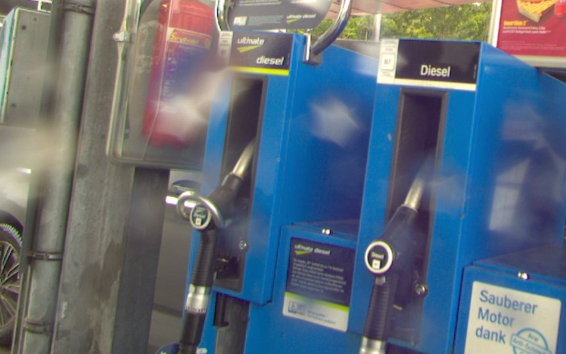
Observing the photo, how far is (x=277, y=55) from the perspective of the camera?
1.36 m

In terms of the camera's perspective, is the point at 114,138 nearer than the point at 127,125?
No

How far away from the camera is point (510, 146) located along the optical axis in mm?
1239

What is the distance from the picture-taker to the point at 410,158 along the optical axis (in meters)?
1.72

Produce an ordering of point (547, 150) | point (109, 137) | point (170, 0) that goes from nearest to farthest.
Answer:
point (547, 150)
point (170, 0)
point (109, 137)

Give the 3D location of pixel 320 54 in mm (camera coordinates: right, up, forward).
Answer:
(73, 228, 1318)

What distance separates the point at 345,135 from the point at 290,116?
15 cm

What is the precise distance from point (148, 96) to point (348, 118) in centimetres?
73

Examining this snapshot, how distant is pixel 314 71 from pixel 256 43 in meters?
0.14

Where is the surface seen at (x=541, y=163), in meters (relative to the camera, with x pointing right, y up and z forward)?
(0.54, 0.03, 1.38)

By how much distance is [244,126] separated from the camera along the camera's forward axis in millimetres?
1919

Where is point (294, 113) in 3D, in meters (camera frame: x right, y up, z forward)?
(0.03, 0.13, 1.46)

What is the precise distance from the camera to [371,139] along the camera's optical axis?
1.57 m

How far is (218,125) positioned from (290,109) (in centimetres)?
68

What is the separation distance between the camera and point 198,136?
196 cm

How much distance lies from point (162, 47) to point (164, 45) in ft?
0.49

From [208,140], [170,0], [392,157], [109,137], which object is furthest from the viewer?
[109,137]

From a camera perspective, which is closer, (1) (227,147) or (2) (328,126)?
(2) (328,126)

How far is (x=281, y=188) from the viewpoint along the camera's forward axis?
3.00 m

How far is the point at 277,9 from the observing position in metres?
1.48

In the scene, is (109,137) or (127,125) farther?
(109,137)

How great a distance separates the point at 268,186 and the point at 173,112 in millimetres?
1211

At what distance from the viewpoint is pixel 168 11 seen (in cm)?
192
